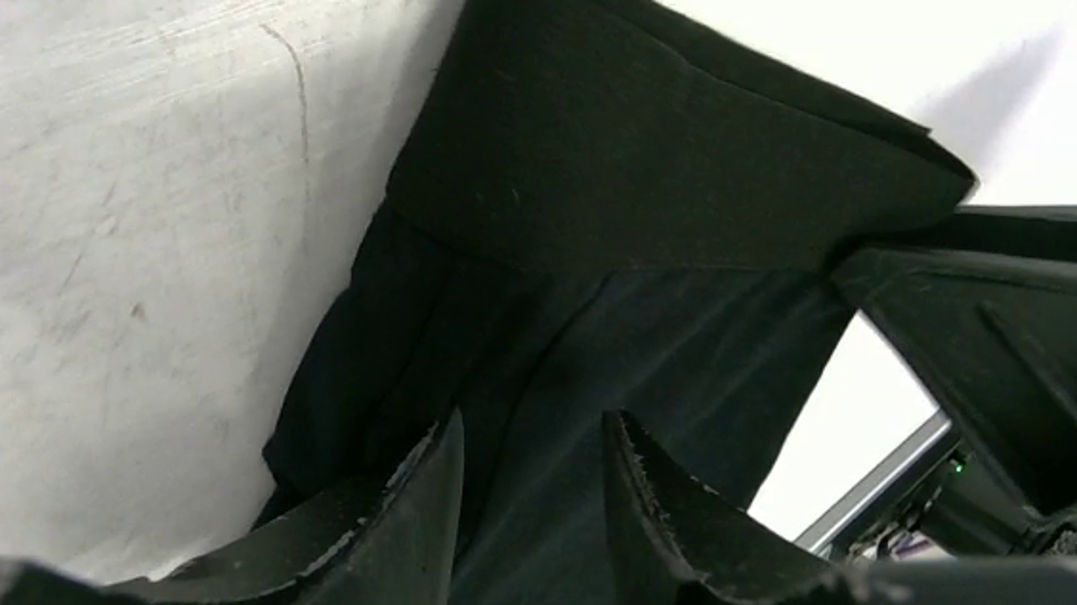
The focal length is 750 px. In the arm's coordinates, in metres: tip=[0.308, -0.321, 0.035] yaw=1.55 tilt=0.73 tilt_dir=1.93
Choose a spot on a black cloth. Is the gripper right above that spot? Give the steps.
Black cloth: at (625, 201)
Spot straight below the gripper: (505, 395)
Error right in the image ~ 0.025 m
Error up in the image ~ 0.039 m
Image right, in the arm's axes = (cos(yaw), sin(yaw)) = (cos(1.55), sin(1.55)) = (0.021, 1.000)
Image up, in the arm's axes = (-sin(yaw), cos(yaw)) = (-1.000, 0.021)
Move = error right * image right + error up * image up = 0.025 * (0.021, 1.000) + 0.039 * (-1.000, 0.021) = (-0.038, 0.026) m
Target = tip + move = (0.308, -0.321) + (-0.038, 0.026) = (0.270, -0.295) m
Length of the move = sqrt((-0.038)**2 + 0.026**2) = 0.046 m
Lined up (within 0.02 m)? 0.046 >= 0.02, so no
